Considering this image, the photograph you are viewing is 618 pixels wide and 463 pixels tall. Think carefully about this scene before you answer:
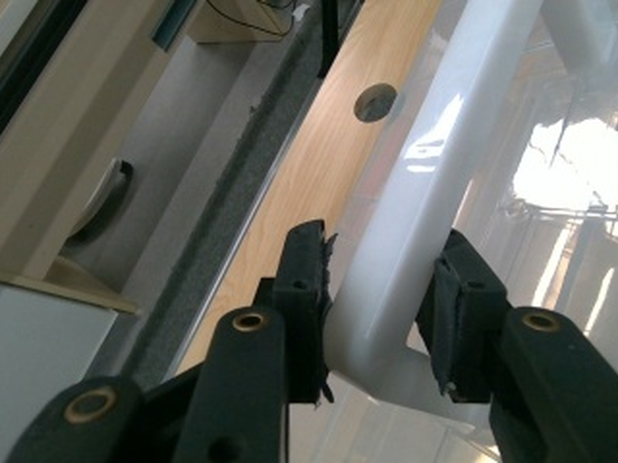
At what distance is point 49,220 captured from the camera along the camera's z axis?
1198 mm

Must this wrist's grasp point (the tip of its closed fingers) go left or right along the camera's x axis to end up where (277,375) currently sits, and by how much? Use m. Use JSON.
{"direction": "left", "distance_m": 0.020}

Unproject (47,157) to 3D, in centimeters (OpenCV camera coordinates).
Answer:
(-70.5, -20.1, 115.2)

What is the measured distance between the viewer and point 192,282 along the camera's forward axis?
136.1 centimetres

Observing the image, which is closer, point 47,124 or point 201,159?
point 47,124

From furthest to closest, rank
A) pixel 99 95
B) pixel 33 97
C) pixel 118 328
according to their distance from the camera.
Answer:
1. pixel 118 328
2. pixel 99 95
3. pixel 33 97

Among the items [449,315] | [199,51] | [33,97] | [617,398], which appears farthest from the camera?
[199,51]

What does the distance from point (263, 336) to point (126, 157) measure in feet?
6.547

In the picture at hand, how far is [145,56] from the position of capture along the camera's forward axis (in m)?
1.279

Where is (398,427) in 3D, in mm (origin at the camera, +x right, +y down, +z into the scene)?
(66, 144, 304)

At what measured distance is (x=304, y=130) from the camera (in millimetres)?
485

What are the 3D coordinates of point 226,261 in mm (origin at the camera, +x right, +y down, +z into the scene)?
(-253, 93, 1312)

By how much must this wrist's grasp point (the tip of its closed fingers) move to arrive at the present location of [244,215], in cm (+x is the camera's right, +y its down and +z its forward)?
(-22.2, -5.9, 124.3)

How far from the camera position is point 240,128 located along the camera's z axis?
1.528 meters

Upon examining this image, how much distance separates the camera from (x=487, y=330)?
7.4cm

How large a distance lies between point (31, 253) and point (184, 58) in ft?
3.815

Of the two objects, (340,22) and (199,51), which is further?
(199,51)

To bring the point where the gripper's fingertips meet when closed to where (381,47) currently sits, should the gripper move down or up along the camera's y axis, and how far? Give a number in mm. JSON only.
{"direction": "up", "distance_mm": 216}

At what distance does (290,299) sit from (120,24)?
4.508 feet

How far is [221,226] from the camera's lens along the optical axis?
1389mm

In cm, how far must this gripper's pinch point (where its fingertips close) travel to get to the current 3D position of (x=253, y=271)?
34.0

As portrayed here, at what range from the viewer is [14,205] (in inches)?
44.27

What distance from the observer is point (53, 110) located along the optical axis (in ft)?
3.715

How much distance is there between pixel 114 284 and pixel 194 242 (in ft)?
1.266

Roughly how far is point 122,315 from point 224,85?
3.113 feet

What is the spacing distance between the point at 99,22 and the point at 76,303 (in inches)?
31.89

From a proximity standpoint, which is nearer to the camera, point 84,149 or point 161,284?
point 84,149
